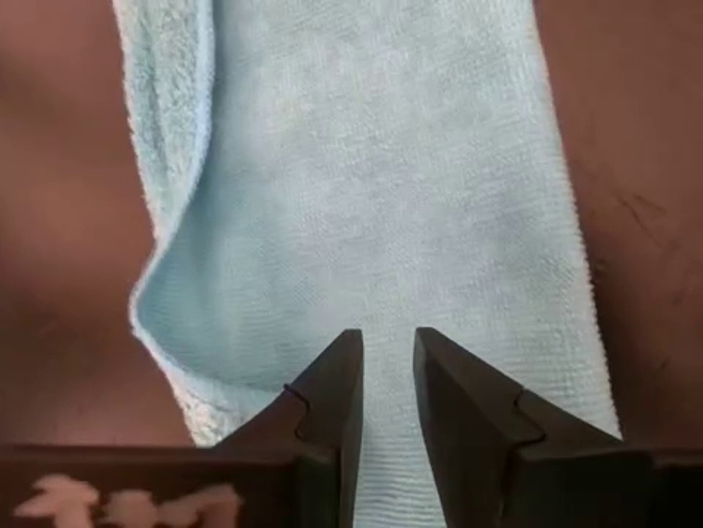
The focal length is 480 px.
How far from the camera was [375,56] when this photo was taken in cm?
14.9

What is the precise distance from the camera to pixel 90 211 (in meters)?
0.198

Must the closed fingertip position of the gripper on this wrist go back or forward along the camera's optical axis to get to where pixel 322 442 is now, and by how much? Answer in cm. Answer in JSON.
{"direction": "back", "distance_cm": 5.2}

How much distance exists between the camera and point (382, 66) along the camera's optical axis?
5.81 inches

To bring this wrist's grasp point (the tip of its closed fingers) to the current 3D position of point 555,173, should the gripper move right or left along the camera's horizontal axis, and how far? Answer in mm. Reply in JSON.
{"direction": "right", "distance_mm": 45}

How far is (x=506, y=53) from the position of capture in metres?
0.132

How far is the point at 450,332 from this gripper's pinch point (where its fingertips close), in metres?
0.033

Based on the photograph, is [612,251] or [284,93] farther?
[284,93]

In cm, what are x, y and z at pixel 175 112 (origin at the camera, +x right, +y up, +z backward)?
(-6.6, 5.7, -17.6)

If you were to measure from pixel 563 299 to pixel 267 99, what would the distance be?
0.373ft

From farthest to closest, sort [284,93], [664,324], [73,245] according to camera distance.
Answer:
[73,245] → [284,93] → [664,324]

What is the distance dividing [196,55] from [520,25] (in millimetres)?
110

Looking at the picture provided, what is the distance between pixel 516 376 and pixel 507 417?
0.217 ft

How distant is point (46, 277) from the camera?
20.9 cm

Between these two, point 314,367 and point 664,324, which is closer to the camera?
point 314,367

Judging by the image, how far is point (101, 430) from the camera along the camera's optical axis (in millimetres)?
197

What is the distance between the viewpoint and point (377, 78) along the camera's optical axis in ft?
0.486

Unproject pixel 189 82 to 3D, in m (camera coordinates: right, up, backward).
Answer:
(-0.059, 0.066, -0.172)

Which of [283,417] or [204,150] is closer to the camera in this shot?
[283,417]

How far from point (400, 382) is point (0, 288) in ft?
0.659

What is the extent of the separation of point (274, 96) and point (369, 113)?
3.6 cm

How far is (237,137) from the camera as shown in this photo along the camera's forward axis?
16.7 cm

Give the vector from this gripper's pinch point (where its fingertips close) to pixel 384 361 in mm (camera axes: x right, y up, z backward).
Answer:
(2, -10, -35)

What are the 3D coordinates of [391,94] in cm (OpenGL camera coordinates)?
(1.2, 5.2, -14.6)

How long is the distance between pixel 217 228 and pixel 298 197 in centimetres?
3.5

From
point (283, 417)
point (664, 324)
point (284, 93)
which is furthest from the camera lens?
point (284, 93)

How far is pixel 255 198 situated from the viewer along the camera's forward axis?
165 millimetres
